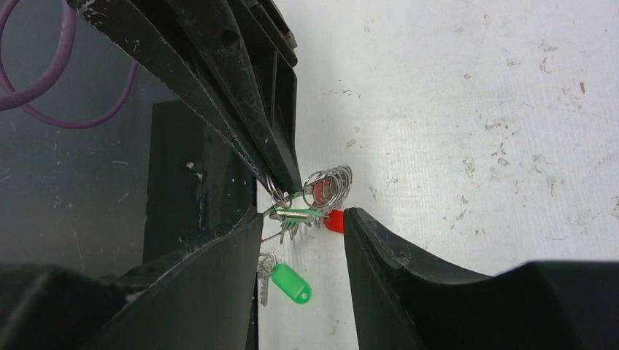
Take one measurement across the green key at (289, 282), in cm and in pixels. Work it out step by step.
True size: about 4.9 cm
Edge pixels: (273, 266), (308, 300)
Size in pixels = sqrt((308 - 273)^2 + (300 - 266)^2) = 49 px
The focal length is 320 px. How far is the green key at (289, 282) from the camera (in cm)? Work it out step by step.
Depth = focal length * true size / size in pixels = 320 * 4.9 / 49 = 32.0 cm
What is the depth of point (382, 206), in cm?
32.7
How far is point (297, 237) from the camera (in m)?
0.336
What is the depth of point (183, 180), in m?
0.372
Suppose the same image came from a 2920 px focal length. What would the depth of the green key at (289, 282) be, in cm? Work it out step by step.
Depth = focal length * true size / size in pixels = 2920 * 4.9 / 49 = 292.0 cm
